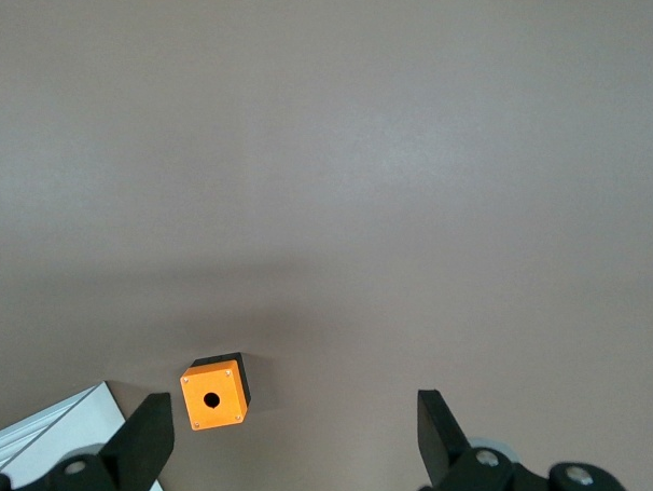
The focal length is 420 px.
The depth of the spot at pixel (119,117) is 57.8 cm.
From where the picture was taken, the spot at pixel (569,405) is about 62.6 cm away.
The spot at pixel (378,458) appears at a camera distance of 63.7 cm.
The picture puts the spot at pixel (455,152) at a depth of 58.4 cm.
From the viewpoint of this photo, the spot at pixel (28,310) is 60.7 cm away.
The spot at pixel (274,266) is at a depth of 60.2 cm.
In camera coordinates, the spot at pixel (321,81) has a depth of 57.3 cm.
